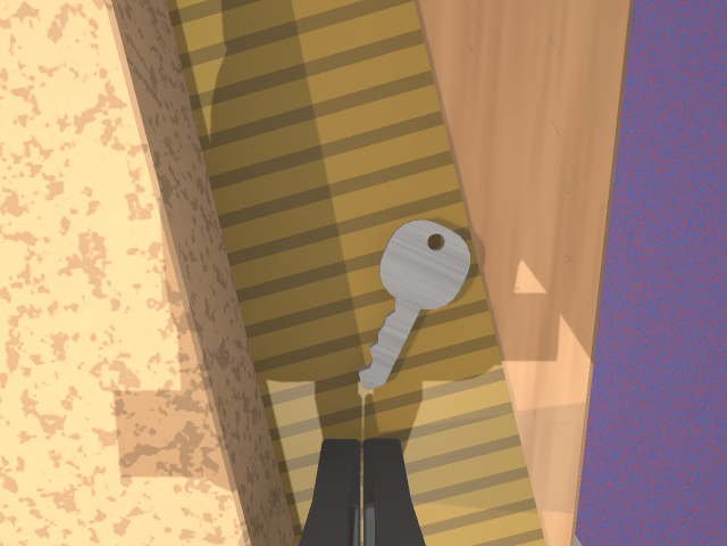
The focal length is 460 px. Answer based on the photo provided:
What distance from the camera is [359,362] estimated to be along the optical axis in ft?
0.375

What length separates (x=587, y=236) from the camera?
4.37 inches

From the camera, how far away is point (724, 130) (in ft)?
2.708

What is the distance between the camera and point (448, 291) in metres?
0.108

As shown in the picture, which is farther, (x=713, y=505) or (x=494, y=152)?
(x=713, y=505)

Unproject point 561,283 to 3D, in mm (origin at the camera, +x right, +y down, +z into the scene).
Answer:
(49, 3, 113)

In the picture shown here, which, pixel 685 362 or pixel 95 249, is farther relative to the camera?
pixel 685 362

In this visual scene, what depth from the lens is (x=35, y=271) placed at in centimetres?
8.1

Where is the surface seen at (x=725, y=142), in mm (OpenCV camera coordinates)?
(653, -235, 829)

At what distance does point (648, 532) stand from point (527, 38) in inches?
45.66

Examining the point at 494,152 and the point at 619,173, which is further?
the point at 619,173

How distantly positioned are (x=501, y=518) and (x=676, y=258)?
0.925m

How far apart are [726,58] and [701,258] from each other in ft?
1.161

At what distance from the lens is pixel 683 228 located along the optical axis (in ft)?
2.792

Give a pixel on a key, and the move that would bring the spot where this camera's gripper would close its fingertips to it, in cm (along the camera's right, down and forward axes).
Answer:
(414, 288), offset (1.2, -4.6, -0.8)

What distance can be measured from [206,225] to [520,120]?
0.248ft

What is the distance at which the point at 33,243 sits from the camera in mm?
80

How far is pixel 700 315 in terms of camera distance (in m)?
0.876
